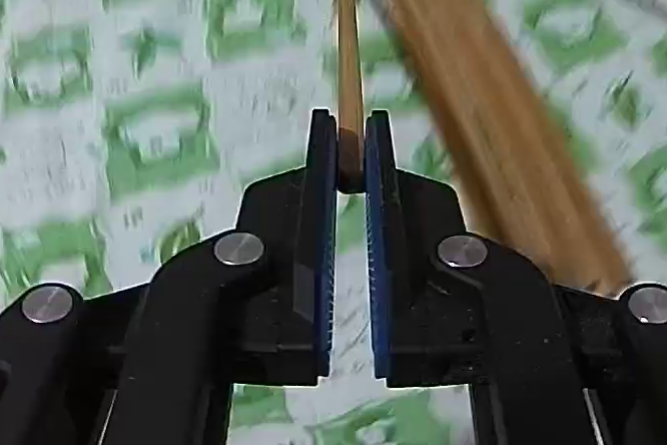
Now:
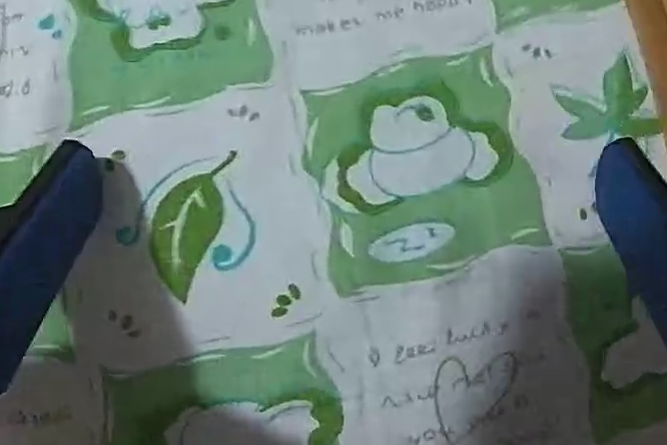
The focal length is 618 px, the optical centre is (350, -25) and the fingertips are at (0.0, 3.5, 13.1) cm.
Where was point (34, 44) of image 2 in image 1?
[84, 160]
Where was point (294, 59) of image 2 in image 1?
[232, 156]
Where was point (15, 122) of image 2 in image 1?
[77, 203]
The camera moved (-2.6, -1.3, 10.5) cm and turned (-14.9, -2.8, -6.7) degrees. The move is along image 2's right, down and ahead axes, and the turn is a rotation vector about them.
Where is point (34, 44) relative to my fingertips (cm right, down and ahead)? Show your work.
In image 1: (84, 160)
Lens distortion: too large to triangulate
Depth by eye ≈ 12.3 cm
Right of the camera ≈ -7.0 cm
Down from the camera ≈ 1.5 cm
From the fingertips = (right, down, depth) − fingertips = (-7.0, 1.5, 12.3) − (0.0, 3.5, 13.1) = (-7.0, -2.0, -0.8) cm
Between the fingers? no
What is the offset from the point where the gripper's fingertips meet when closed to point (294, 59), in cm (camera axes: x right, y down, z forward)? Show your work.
In image 1: (232, 156)
Lens distortion: too large to triangulate
Depth by eye ≈ 12.6 cm
Right of the camera = (x − centre x) × depth ÷ focal length = (294 − 350) × 12.6 ÷ 618 = -1.1 cm
Down from the camera = (y − centre y) × depth ÷ focal length = (59 − (-25)) × 12.6 ÷ 618 = 1.7 cm
From the fingertips = (right, down, depth) − fingertips = (-1.1, 1.7, 12.6) − (0.0, 3.5, 13.1) = (-1.1, -1.8, -0.5) cm
Between the fingers? maybe
